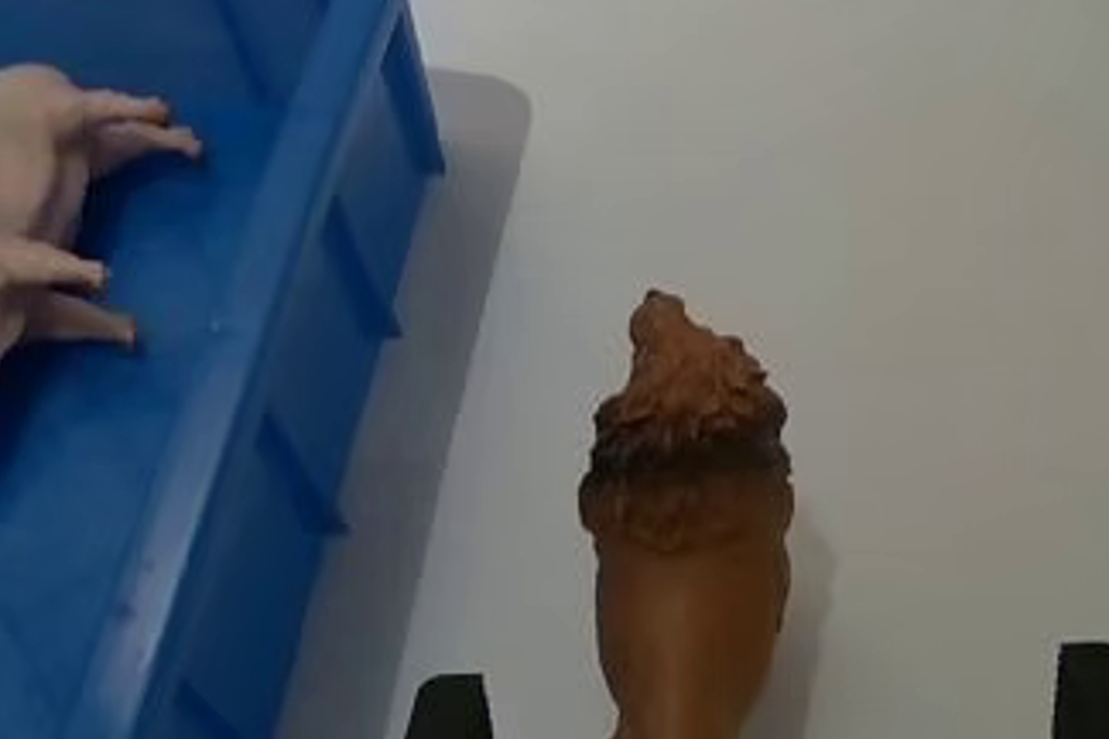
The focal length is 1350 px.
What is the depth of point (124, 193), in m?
0.30
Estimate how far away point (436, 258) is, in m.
0.30
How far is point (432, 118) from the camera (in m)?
0.30
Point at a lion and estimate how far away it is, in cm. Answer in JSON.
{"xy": [679, 603], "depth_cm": 20.2}
